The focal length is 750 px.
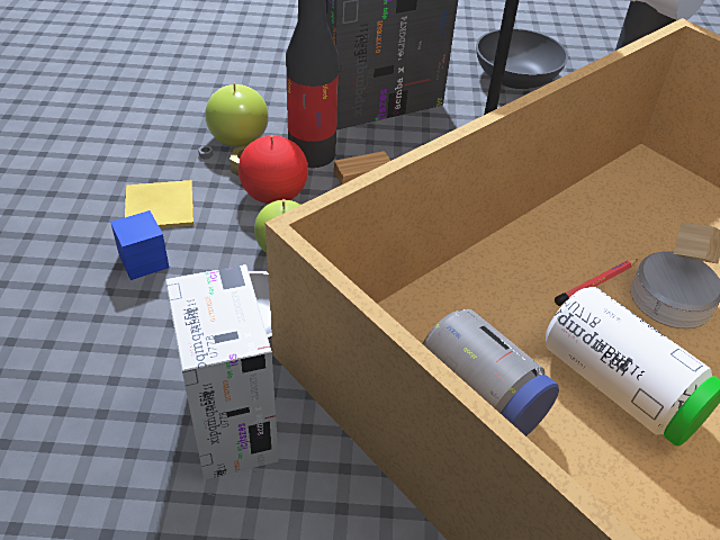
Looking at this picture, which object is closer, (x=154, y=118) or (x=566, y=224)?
(x=566, y=224)

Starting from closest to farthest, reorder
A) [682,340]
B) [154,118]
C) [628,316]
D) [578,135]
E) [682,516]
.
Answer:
[682,516] → [628,316] → [682,340] → [578,135] → [154,118]

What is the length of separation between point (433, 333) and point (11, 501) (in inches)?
14.68

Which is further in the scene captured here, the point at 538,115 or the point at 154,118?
the point at 154,118

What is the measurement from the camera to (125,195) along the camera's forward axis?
87.4 cm

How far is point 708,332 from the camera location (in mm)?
760

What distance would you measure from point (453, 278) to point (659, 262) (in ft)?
0.70

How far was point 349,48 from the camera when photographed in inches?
35.77

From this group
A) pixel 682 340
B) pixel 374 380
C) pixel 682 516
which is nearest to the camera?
pixel 374 380

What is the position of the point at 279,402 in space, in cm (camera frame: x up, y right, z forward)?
(-12.0, -7.3, 68.1)

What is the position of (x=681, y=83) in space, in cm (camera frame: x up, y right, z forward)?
(22.6, 39.0, 90.9)

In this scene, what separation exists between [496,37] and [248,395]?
2.504ft

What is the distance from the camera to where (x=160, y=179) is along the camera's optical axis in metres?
0.90

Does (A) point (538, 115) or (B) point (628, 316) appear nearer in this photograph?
(B) point (628, 316)

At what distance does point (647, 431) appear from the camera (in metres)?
0.67

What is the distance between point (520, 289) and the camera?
2.594ft

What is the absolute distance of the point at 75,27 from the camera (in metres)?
1.15

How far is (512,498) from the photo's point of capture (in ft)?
1.60

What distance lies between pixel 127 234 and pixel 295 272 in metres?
0.25

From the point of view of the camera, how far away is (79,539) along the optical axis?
0.58m

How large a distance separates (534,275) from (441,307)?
0.12m

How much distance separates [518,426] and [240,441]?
229 mm

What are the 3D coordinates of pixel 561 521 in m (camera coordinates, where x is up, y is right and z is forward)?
(-0.153, 0.123, 0.454)
